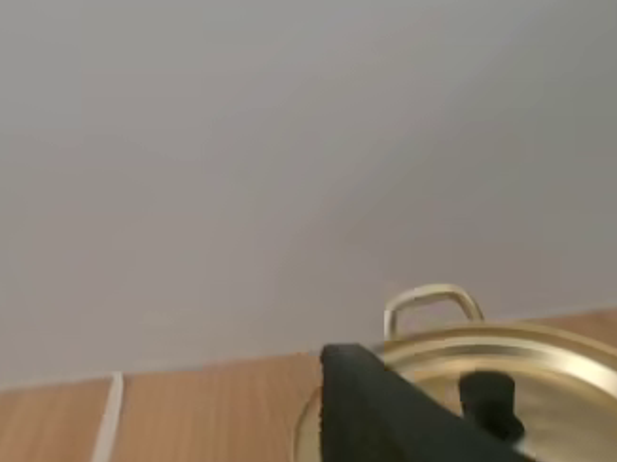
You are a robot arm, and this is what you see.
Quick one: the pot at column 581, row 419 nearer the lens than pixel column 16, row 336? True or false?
true
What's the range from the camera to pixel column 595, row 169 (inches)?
about 19.5 inches
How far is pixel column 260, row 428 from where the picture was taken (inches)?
about 18.3 inches
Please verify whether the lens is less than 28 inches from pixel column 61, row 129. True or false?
true
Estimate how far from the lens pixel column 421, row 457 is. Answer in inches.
about 3.2 inches
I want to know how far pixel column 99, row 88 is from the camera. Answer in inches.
about 17.7 inches
